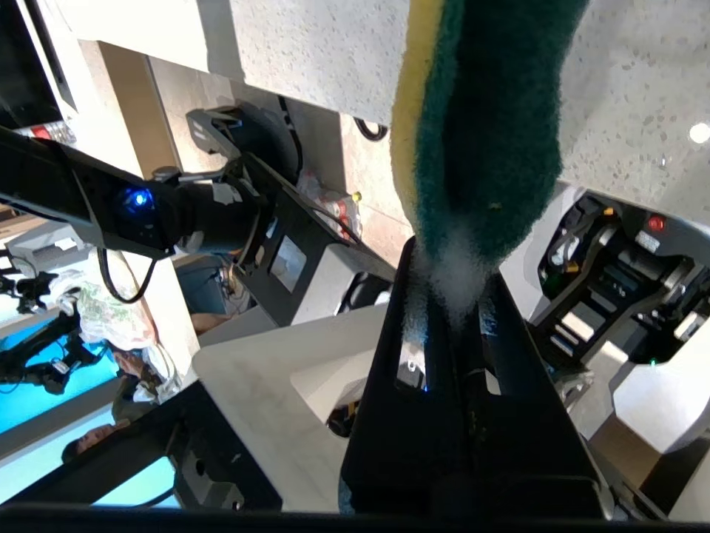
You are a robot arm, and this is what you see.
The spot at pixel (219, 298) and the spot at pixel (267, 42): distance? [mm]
3371 millimeters
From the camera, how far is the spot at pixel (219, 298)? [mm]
3665 millimeters
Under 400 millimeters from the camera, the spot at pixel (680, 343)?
no
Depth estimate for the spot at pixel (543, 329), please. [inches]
35.3 inches
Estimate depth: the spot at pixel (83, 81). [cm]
109.4 centimeters
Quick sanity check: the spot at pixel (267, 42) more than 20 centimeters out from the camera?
yes
